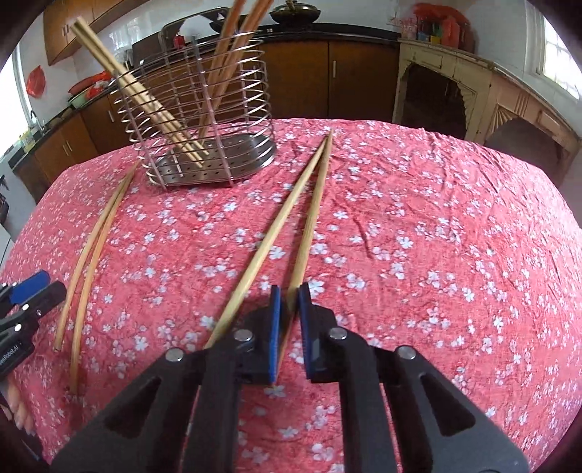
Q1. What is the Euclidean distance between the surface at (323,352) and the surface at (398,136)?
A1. 28.0cm.

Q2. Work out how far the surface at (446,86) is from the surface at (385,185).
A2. 124.0cm.

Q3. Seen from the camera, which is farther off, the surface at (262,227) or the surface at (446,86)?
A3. The surface at (446,86).

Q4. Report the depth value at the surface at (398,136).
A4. 24.9cm.

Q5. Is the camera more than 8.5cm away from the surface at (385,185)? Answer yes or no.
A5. Yes.

